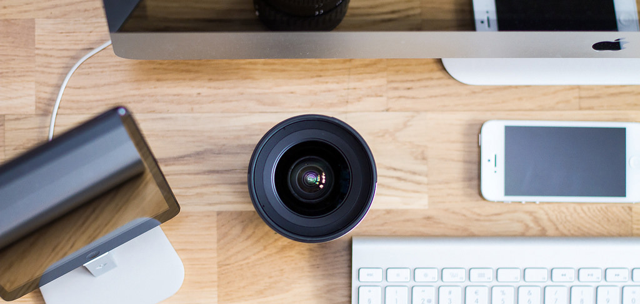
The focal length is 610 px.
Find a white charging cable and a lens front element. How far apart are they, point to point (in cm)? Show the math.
White charging cable: at (67, 81), depth ≈ 43.2 cm
Lens front element: at (310, 178), depth ≈ 42.4 cm
Offset in the image plane ≈ 18.8 cm
Depth offset = 43.2 - 42.4 = 0.8 cm
Distance = √(offset in the image plane² + depth offset²) = √(18.8² + 0.8²) = 18.8 cm
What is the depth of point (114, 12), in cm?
34.5
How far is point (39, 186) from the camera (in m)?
0.352
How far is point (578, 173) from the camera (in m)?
0.437
